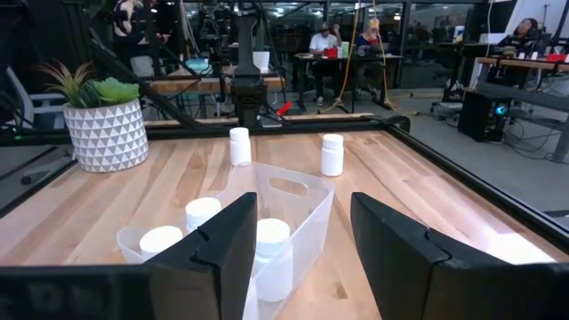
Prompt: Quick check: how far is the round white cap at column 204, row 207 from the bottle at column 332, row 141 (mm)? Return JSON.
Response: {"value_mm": 282}

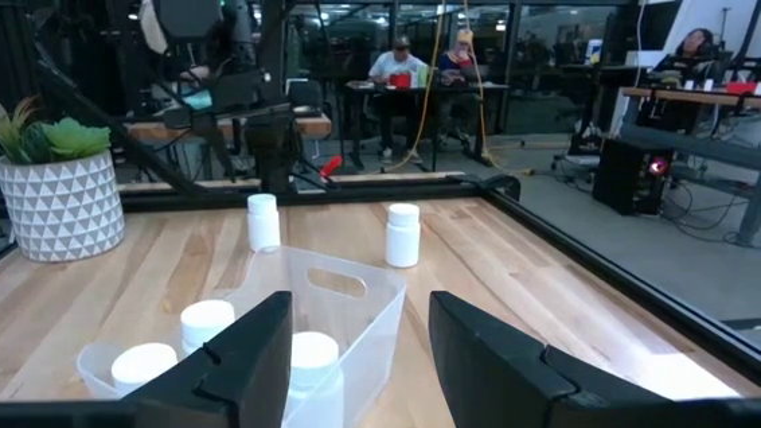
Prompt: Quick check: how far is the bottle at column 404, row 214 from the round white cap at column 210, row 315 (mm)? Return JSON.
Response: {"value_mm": 283}

